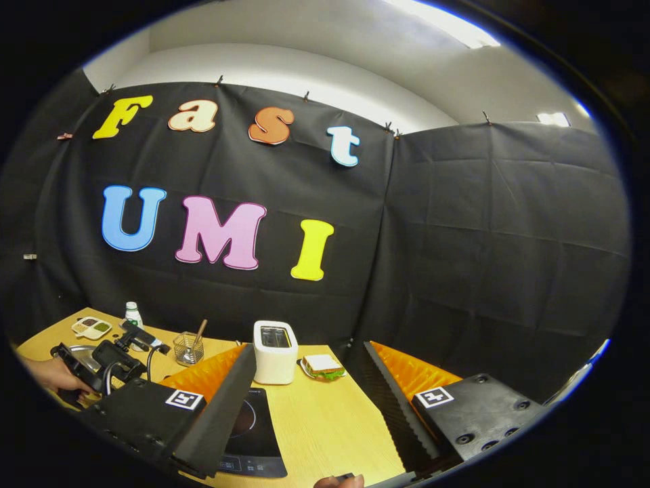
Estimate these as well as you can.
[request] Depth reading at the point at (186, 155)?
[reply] Depth: 75.8 centimetres.
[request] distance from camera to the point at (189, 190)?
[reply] Depth: 78.2 centimetres.
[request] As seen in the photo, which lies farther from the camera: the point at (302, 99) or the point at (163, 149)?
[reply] The point at (302, 99) is deeper.
